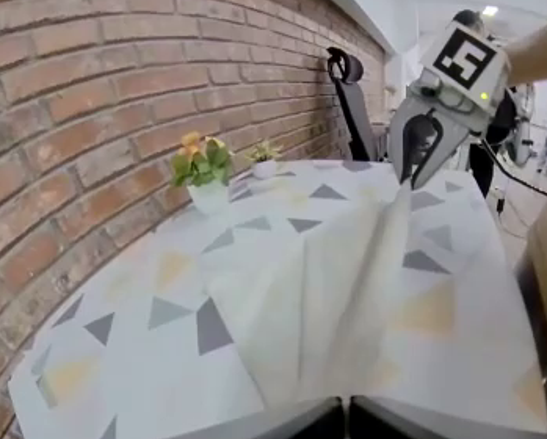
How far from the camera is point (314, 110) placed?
3.500 feet

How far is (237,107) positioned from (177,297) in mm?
562

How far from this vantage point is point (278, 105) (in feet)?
2.75

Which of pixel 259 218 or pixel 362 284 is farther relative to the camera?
pixel 259 218

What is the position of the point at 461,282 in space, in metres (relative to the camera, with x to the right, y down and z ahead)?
(0.193, 0.057, 0.187)

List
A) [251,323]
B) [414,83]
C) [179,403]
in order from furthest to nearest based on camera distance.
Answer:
[414,83] > [251,323] > [179,403]

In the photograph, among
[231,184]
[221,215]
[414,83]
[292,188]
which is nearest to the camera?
[414,83]

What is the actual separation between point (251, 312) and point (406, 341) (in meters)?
0.15

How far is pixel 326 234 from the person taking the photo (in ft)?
1.06

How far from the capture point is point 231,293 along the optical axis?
0.26m

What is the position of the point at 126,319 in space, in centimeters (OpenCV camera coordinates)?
(-18.9, 11.0, 26.6)

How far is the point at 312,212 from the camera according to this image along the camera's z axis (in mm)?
399

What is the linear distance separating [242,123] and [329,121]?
68.7 centimetres

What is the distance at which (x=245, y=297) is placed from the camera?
0.818 ft

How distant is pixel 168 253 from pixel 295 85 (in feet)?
2.66

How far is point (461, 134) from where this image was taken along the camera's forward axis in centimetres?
22.3

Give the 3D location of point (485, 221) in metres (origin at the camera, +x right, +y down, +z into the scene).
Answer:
(0.320, -0.016, 0.275)

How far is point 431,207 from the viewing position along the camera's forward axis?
1.118ft

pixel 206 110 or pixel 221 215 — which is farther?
pixel 206 110

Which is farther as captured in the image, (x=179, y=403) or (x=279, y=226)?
(x=279, y=226)

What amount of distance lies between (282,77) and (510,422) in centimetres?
101.1

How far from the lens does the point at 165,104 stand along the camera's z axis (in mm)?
497

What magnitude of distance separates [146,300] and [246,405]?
20.8 cm
